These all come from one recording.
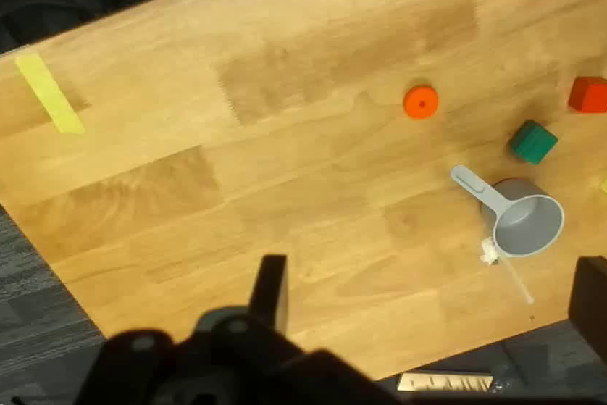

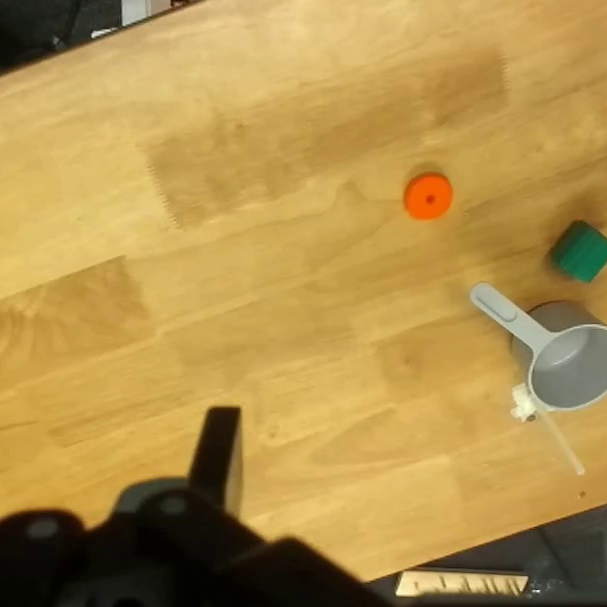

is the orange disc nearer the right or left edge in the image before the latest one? right
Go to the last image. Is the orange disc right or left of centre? right
